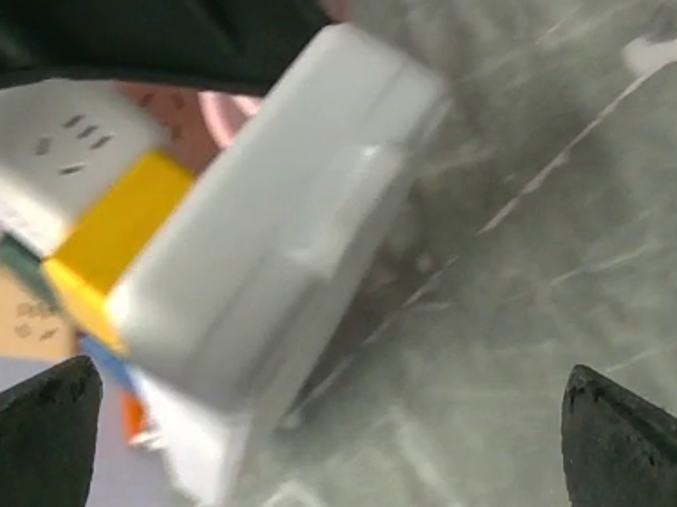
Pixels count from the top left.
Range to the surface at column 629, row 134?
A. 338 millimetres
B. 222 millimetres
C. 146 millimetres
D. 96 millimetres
B
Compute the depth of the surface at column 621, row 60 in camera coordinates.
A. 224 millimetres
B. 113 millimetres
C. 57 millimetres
A
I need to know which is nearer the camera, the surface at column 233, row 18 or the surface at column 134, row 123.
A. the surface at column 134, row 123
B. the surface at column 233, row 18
B
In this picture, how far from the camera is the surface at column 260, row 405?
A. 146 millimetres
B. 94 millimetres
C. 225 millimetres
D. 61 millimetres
A
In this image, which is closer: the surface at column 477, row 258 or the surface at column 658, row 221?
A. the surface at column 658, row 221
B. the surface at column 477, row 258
A
